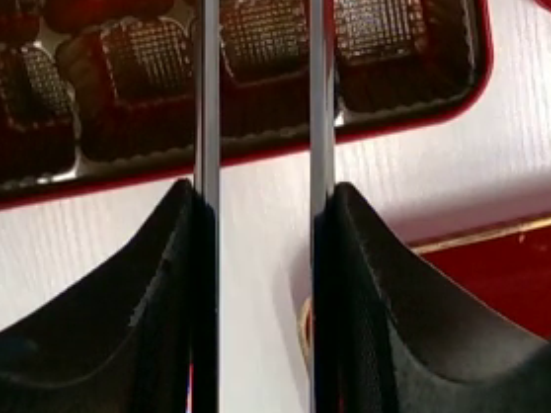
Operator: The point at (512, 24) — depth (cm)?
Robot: 28.3 centimetres
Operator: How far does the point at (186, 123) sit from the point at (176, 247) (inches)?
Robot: 5.7 inches
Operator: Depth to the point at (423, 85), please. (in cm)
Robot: 25.4 centimetres
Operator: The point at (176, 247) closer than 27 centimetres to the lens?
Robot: Yes
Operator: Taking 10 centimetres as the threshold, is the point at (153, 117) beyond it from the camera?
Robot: Yes
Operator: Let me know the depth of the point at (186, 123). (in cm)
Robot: 24.9 centimetres
